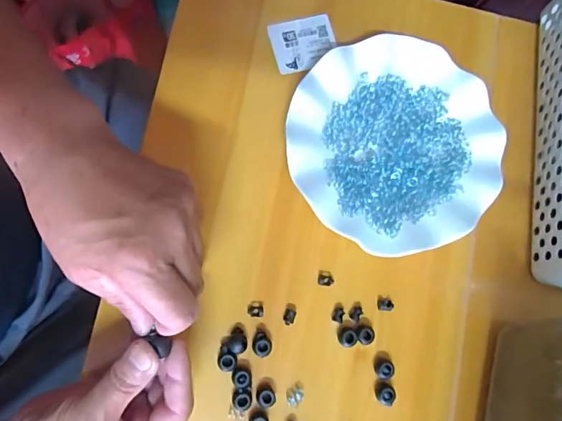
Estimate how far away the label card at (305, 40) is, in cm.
40.0
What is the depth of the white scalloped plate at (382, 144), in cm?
36.4
